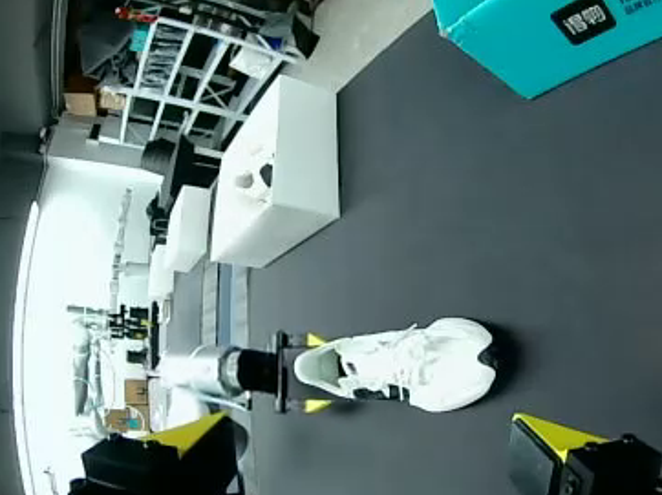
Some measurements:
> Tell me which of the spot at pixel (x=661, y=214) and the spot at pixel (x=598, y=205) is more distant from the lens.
the spot at pixel (x=598, y=205)
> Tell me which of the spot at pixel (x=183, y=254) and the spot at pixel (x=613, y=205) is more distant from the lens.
the spot at pixel (x=183, y=254)
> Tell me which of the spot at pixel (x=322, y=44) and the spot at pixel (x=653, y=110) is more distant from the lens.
the spot at pixel (x=322, y=44)
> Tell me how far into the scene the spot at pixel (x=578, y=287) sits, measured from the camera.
approximately 31.9 centimeters
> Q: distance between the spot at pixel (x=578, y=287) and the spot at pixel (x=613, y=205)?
approximately 9.0 centimeters
